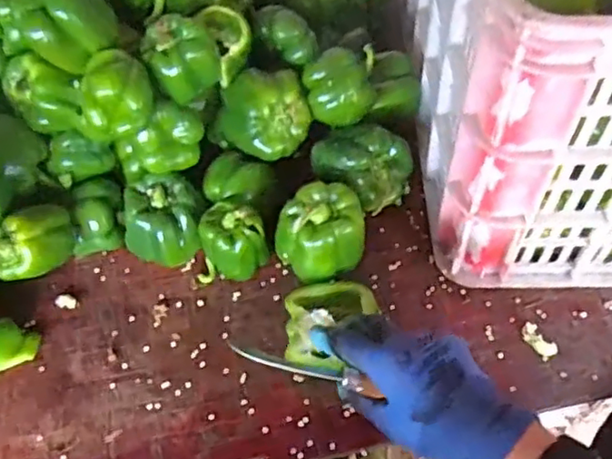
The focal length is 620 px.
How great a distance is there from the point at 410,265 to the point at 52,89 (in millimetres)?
366

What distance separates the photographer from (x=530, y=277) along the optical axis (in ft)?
1.857

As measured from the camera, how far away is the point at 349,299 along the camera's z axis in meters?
0.537

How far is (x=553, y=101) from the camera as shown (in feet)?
1.313

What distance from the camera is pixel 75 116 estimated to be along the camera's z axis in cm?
55.3

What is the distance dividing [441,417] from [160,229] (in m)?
0.296

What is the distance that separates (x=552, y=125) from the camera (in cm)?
41.6

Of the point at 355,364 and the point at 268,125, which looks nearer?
the point at 355,364

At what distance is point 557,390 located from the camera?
1.707 ft

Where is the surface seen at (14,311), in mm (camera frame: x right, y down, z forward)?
(-277, 78, 586)

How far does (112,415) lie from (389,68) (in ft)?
1.425

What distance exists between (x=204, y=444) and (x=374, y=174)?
287 millimetres

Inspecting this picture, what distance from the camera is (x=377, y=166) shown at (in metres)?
0.590

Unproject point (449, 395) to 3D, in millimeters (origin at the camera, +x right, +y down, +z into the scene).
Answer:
(96, 112, 416)

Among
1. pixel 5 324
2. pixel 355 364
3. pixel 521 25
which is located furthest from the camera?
pixel 5 324

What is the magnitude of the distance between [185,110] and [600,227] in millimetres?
377

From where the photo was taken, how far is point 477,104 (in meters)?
0.450

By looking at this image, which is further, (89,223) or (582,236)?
(89,223)

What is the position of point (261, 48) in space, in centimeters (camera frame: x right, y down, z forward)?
(-4.6, -19.1, 64.9)

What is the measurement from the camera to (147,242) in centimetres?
57.0

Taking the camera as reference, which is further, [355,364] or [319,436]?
[319,436]

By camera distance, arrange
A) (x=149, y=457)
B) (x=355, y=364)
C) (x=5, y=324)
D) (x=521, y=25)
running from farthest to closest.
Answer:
(x=5, y=324) → (x=149, y=457) → (x=355, y=364) → (x=521, y=25)
